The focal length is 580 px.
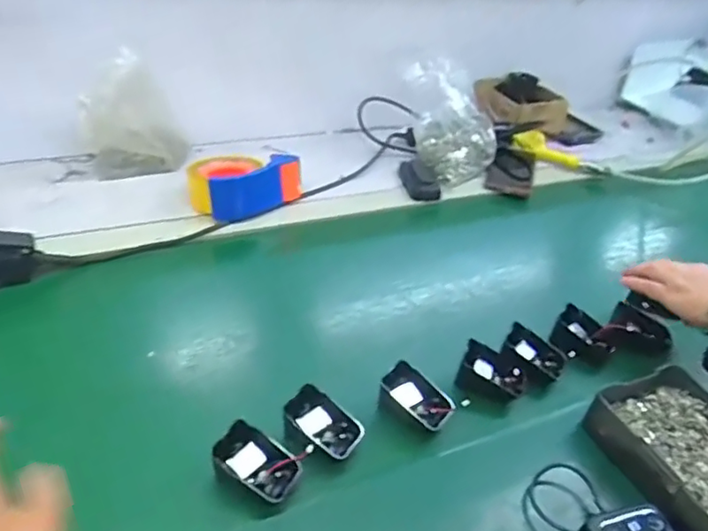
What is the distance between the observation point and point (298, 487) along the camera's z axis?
1.628ft

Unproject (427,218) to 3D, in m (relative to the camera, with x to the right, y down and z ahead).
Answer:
(0.127, -0.082, 0.996)

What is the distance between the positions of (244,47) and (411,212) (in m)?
0.83

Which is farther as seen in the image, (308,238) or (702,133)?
(702,133)

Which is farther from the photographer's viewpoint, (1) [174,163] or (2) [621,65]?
(2) [621,65]

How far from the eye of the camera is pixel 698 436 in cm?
54.2

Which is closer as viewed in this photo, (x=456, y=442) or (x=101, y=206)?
(x=456, y=442)

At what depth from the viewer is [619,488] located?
1.737 feet

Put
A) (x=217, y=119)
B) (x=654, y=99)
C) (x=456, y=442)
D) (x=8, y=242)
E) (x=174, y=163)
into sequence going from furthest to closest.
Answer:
1. (x=217, y=119)
2. (x=654, y=99)
3. (x=174, y=163)
4. (x=8, y=242)
5. (x=456, y=442)

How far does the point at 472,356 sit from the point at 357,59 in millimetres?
1107

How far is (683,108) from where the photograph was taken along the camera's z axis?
1245 mm

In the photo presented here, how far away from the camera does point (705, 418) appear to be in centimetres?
55.3

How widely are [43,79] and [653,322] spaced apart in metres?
1.49

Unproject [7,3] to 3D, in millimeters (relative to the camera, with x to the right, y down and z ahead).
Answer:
(-827, -626, 1380)

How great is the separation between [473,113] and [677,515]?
2.348 ft

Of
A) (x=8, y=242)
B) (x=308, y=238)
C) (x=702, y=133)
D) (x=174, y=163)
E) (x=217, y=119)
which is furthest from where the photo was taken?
(x=217, y=119)

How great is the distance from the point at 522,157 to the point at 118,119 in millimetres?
694

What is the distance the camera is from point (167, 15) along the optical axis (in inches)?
57.81

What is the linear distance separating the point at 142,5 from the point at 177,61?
0.15 m

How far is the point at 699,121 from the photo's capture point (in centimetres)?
119.4

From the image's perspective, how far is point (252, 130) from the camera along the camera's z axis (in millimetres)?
1641

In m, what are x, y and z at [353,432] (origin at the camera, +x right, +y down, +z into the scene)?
(0.000, 0.150, 0.519)

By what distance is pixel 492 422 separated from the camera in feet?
1.90
